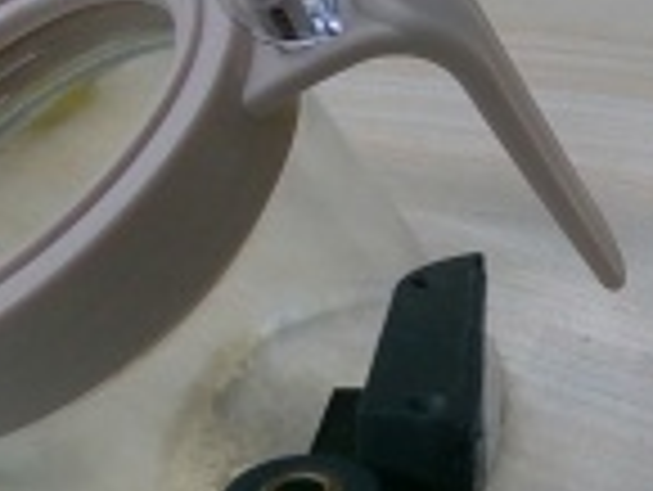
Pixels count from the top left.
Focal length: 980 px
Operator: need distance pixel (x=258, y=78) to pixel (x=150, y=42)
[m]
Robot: 0.043m
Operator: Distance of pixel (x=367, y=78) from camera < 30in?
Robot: yes
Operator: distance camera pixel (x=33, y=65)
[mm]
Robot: 171mm
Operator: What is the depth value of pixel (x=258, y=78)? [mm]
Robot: 125mm
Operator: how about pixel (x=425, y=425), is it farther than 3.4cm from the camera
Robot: yes
